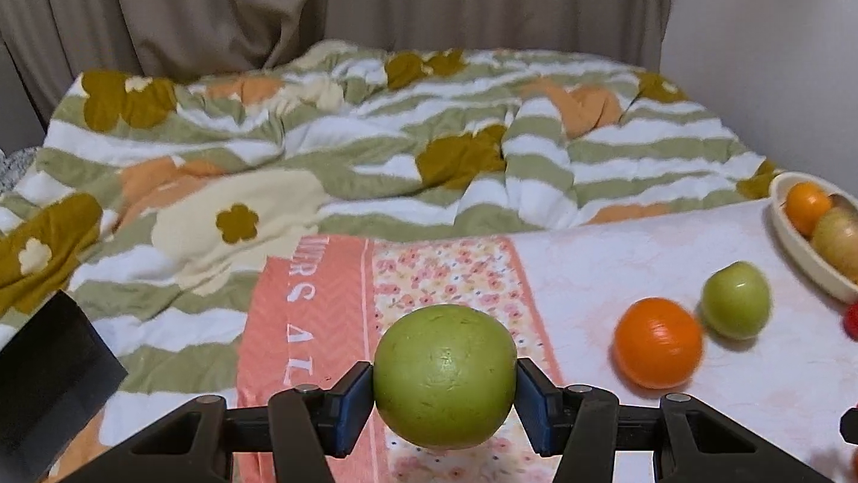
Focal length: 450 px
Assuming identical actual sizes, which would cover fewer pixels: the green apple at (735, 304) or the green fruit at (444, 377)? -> The green apple.
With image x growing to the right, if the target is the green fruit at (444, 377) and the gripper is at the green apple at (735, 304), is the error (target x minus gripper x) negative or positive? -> Negative.
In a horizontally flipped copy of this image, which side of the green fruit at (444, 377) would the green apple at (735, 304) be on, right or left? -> Left.
